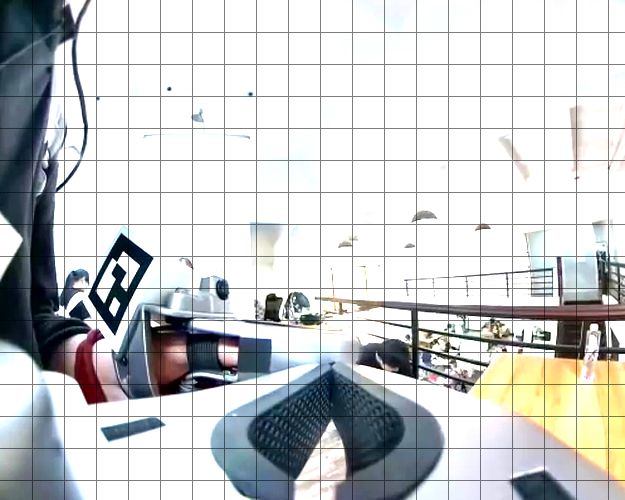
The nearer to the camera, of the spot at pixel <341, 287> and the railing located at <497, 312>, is the railing located at <497, 312>.
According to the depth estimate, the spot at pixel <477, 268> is 14.0 ft from the camera.
